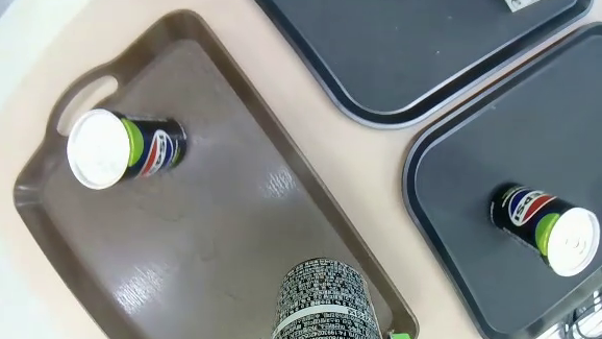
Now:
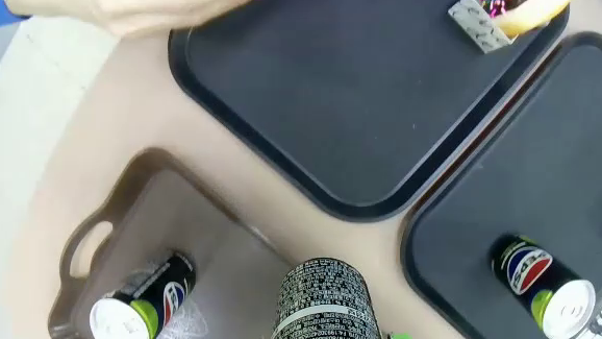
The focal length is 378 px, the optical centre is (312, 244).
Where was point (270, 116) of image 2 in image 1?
[306, 10]
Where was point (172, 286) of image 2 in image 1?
[163, 135]
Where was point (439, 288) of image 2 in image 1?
[433, 221]
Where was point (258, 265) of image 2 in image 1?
[255, 151]
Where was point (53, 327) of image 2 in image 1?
[19, 186]
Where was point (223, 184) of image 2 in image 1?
[242, 62]
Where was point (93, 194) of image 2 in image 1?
[108, 53]
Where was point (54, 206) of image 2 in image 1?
[65, 61]
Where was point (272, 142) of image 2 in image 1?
[301, 33]
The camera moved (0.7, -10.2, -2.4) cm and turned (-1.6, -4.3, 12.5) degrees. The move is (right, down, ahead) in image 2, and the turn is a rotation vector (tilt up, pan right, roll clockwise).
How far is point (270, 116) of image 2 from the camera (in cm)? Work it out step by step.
In image 1: (306, 10)
Lens distortion: too large to triangulate
Estimated depth ≈ 31.1 cm
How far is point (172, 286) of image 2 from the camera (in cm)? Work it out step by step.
In image 1: (163, 135)
Lens distortion: too large to triangulate
Estimated depth ≈ 30.3 cm
